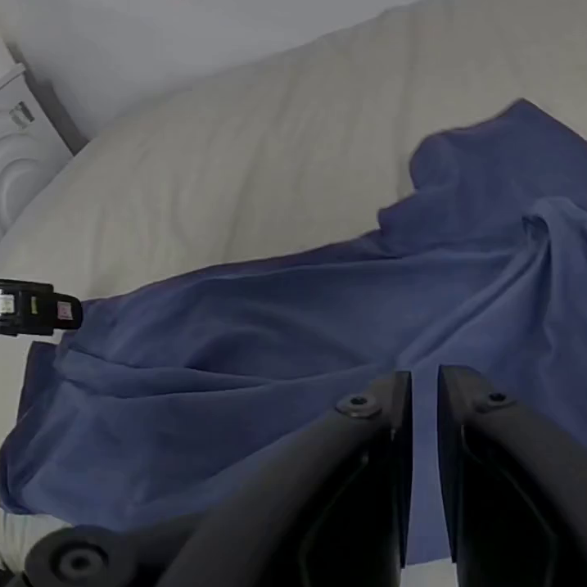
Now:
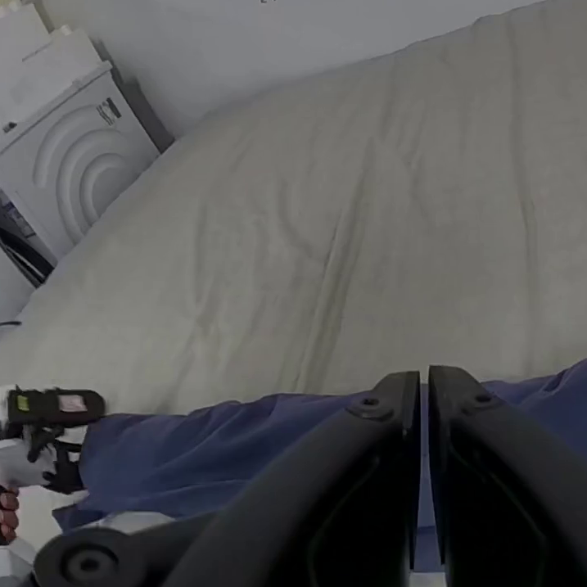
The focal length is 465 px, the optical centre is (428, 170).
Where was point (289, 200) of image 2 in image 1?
[182, 199]
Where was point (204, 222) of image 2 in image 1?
[103, 225]
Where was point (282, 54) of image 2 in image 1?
[191, 51]
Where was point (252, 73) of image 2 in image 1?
[163, 72]
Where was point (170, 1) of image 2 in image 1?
[81, 0]
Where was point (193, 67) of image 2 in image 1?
[105, 67]
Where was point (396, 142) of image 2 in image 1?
[288, 137]
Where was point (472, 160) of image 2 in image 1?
[358, 151]
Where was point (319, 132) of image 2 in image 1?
[218, 129]
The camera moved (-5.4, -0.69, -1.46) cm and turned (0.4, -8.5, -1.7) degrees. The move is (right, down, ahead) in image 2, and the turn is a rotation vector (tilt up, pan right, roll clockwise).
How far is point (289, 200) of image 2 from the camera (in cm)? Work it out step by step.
Match in image 1: (182, 199)
Lens distortion: too large to triangulate
Depth: about 66.1 cm
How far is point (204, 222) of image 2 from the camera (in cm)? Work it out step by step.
Match in image 1: (103, 225)
Lens distortion: too large to triangulate
Depth: about 71.6 cm
